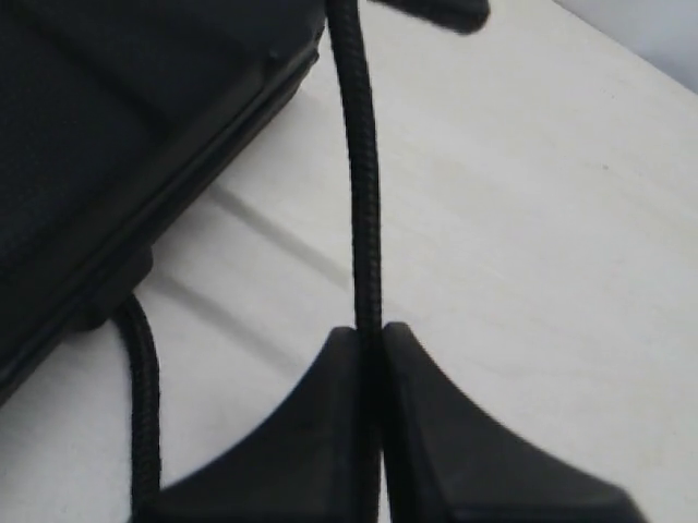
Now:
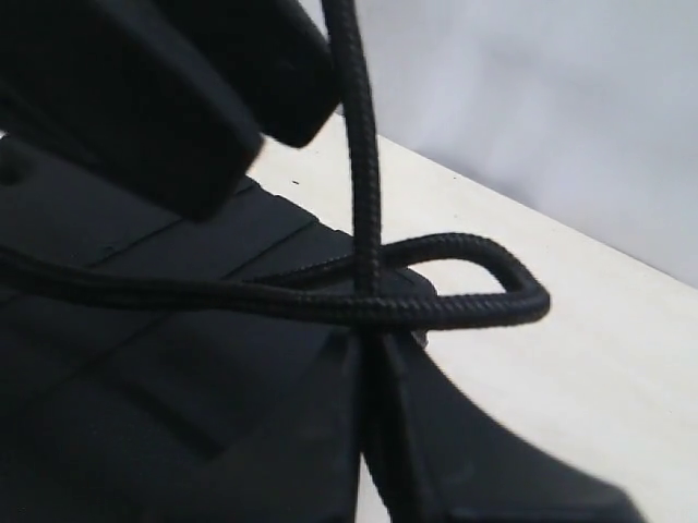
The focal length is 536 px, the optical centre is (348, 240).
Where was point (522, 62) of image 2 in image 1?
out of view
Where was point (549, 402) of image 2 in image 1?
[450, 140]
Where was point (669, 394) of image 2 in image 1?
[570, 140]
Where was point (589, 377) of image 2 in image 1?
[494, 119]
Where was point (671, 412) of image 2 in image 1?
[569, 155]
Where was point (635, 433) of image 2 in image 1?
[531, 172]
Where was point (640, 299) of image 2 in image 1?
[558, 48]
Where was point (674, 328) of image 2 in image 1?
[586, 79]
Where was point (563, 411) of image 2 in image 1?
[463, 149]
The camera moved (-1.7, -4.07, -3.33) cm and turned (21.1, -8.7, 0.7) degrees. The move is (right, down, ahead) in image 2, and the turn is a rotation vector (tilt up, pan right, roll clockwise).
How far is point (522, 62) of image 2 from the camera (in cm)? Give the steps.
Same point in image 1: out of view, so can't triangulate
Estimated depth ≈ 45.9 cm
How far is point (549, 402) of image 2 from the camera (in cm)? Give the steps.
Same point in image 1: (450, 140)
Lens distortion: small
Without the rotation = (450, 140) rotated by (-21.1, 8.7, -0.7) degrees = (538, 338)
Shift in y = 338 - 402 = -64 px
Pixels from centre = 338 - 240 = 98 px
Depth = (focal length * move down - pixels from centre * move ahead) / shift = (536 * (-4.07) - 98 * (-3.33)) / (-64) = (-2181.52 - (-326.34)) / (-64) = -1855.18 / (-64) = 29.0 cm
